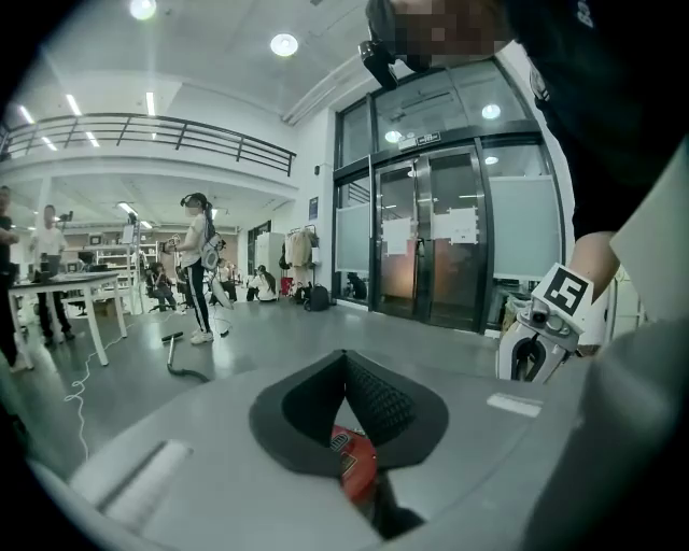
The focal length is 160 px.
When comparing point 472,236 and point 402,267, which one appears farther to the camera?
point 402,267

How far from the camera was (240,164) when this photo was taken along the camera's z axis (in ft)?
8.200

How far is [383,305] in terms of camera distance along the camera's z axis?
255.4cm

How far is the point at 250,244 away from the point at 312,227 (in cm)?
519.4

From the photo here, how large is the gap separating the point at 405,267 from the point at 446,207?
3.276 ft

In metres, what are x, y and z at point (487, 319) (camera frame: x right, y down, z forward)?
(1.724, 0.563, 1.540)

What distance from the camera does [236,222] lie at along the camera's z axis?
6017 mm

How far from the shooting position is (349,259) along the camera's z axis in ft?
9.962

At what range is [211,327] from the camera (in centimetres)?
170.0

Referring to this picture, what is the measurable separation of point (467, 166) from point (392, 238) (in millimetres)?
1454

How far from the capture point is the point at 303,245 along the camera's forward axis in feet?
9.149

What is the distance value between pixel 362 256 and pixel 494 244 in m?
1.966

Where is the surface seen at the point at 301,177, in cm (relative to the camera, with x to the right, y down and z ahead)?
(-96.7, -222.8, 342.0)

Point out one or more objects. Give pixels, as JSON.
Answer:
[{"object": "red vacuum cleaner", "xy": [351, 460]}]

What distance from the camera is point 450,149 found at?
1.654 metres

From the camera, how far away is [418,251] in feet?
6.987

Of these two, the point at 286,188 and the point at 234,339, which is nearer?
the point at 234,339

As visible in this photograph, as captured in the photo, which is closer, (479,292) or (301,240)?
(479,292)
